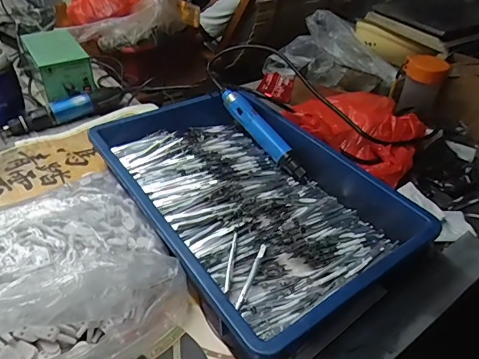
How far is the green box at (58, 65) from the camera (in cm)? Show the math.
Edges: (42, 31), (66, 99)
Actual span: about 13.9 cm
Span in pixels = sqrt((66 - 42)^2 + (99 - 31)^2) = 72 px
Focal length: about 410 px
Distance = focal length * actual span / span in pixels = 410 * 13.9 / 72 = 79.2 cm
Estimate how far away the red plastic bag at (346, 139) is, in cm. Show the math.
Edges: (284, 111), (396, 186)
Actual span: about 22.2 cm
Span in pixels = sqrt((396 - 284)^2 + (186 - 111)^2) = 135 px
Distance = focal length * actual span / span in pixels = 410 * 22.2 / 135 = 67.4 cm
